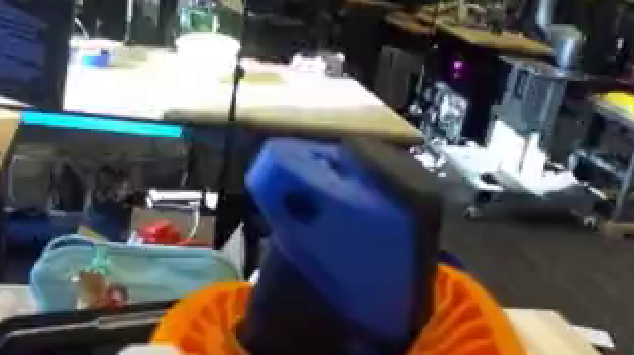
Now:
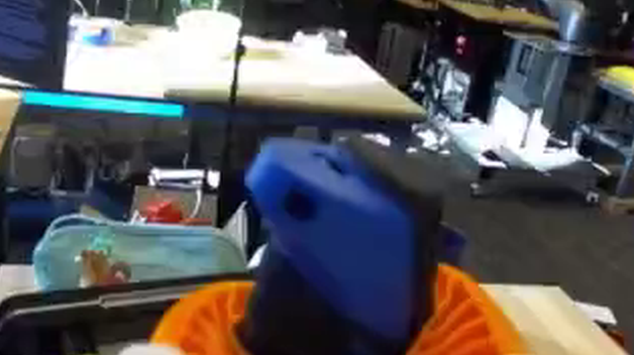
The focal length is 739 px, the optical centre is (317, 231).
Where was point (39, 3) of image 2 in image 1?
[39, 24]
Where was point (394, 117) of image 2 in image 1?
[392, 140]
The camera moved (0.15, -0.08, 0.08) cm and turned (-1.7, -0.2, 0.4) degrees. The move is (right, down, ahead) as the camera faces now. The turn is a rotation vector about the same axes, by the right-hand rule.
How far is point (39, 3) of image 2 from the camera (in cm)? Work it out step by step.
In image 1: (39, 24)
Lens distortion: small
With the camera's turn undone = (39, 24) rotated by (1.7, 0.2, -0.4) degrees = (38, 2)
Parallax in x = 38 - 39 = -1 px, too small to triangulate
Depth by eye: about 143.4 cm
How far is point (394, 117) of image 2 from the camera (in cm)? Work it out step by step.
In image 1: (392, 140)
Lens distortion: small
With the camera's turn undone = (392, 140) rotated by (1.7, 0.2, -0.4) degrees = (394, 117)
Parallax in x = 394 - 394 = 0 px, too small to triangulate
Depth by eye: about 232.7 cm
